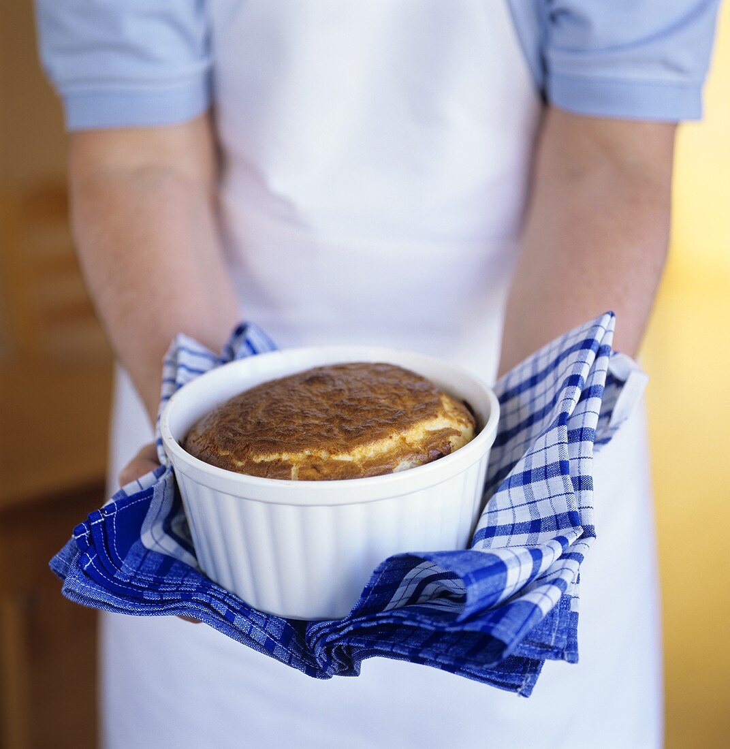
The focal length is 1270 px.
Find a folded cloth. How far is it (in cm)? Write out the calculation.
Pixel: (406, 591)
Opposite edges: (69, 596), (590, 501)
Span in the image = sqrt((590 - 69)**2 + (596 - 501)**2) = 530 px
Physical span ~ 30.0 cm
Distance from the camera = focal length * physical span / span in the image = 1270 * 30.0 / 530 = 71.9 cm
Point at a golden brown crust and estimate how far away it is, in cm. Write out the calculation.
Pixel: (334, 425)
Opposite edges: (188, 436), (468, 413)
Span in the image = sqrt((468 - 188)**2 + (436 - 413)**2) = 281 px
Physical span ~ 16.3 cm
Distance from the camera = focal length * physical span / span in the image = 1270 * 16.3 / 281 = 73.7 cm
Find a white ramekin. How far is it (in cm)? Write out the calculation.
Pixel: (322, 517)
Opposite edges: (187, 517), (483, 472)
Span in the image = sqrt((483 - 187)**2 + (517 - 472)**2) = 299 px
Physical span ~ 17.0 cm
Distance from the camera = focal length * physical span / span in the image = 1270 * 17.0 / 299 = 72.2 cm
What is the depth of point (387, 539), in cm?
71.1
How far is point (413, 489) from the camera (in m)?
0.697
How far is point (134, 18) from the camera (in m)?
0.976
